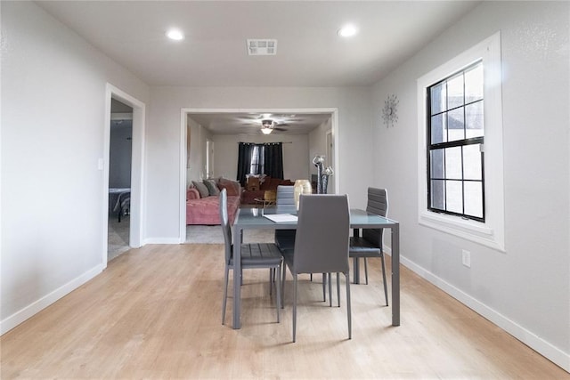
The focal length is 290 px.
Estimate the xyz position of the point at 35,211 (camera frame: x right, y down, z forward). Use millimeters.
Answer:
(-1899, 162, 2184)

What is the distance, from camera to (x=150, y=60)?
130 inches

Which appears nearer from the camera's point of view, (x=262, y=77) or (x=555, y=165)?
(x=555, y=165)

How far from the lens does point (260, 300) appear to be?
242 centimetres

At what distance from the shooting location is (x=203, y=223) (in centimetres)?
568

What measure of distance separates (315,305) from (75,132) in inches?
104

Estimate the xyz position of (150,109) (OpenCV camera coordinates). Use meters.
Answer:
(-2.01, -1.21, 4.30)

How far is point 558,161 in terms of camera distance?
1589mm

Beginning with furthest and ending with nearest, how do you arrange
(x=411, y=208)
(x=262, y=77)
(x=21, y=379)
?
(x=262, y=77)
(x=411, y=208)
(x=21, y=379)

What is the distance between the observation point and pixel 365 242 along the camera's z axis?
2562 mm

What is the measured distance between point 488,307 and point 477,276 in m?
0.22

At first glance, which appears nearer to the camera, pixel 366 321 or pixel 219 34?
pixel 366 321

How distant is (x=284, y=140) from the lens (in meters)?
10.1

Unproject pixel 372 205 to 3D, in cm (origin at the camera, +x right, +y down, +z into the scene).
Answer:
(83, 14, 273)

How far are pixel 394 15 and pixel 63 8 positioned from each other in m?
2.64

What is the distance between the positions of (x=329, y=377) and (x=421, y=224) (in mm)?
2030

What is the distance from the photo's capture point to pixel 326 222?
70.8 inches

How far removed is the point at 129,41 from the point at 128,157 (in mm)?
6649

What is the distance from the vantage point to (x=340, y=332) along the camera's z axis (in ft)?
6.22

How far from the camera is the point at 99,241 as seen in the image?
10.1ft

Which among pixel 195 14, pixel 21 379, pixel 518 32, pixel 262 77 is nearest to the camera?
pixel 21 379

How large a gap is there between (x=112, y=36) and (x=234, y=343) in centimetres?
292

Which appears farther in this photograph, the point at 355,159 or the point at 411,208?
the point at 355,159
